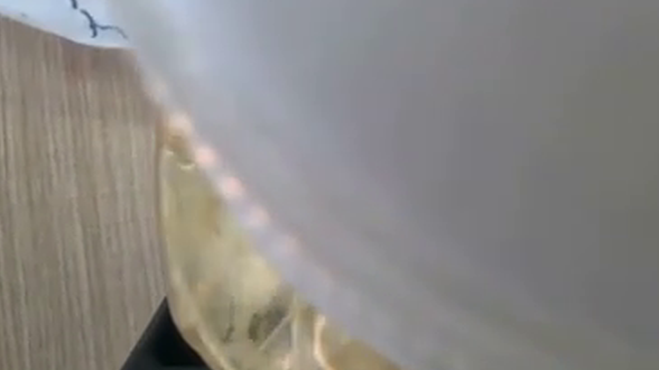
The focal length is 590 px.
In camera coordinates, the point at (103, 125) has a depth of 28 cm.
The point at (80, 219) appears at a camera distance of 26 cm.
The point at (35, 320) lies at a distance from the point at (103, 125) of about 9 cm.
The camera is separated from the point at (0, 147) by 26 cm.
The distance of the point at (33, 44) from the point at (0, 147) is about 5 cm.
